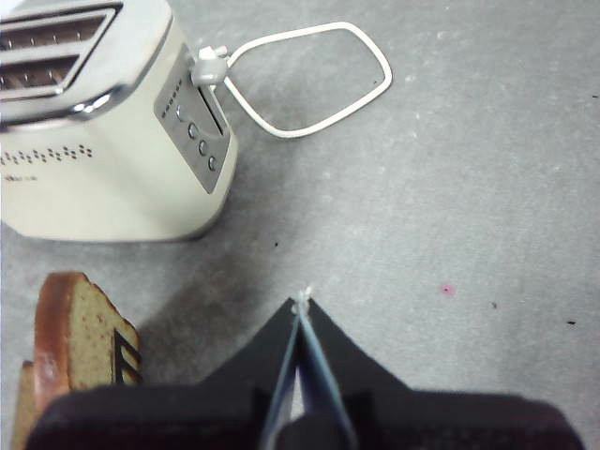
Tell which is farther away: pixel (361,244) or pixel (73,161).
[1] pixel (361,244)
[2] pixel (73,161)
[1]
Report the point-to-point distance between pixel (157,174) and pixel (245,133).
[1] 2.0 inches
[2] 3.9 inches
[3] 7.6 inches
[3]
How much further away from here is pixel (245,133) than pixel (362,259)?
[1] 5.1 inches
[2] 9.9 inches
[3] 19.2 inches
[4] 2.7 inches
[1]
What distance is pixel (157,174) from the camera at?
[1] 2.9 inches
[2] 29.7 inches
[3] 13.7 inches
[4] 6.3 inches
[3]
Where along the depth axis is pixel (388,316), counting from the camera?
[1] 4.4 inches
[2] 7.8 inches
[3] 14.0 inches
[4] 25.1 inches
[3]
What's the range from the camera to pixel (337,310)?
[1] 3.3 inches
[2] 6.9 inches
[3] 14.5 inches
[3]
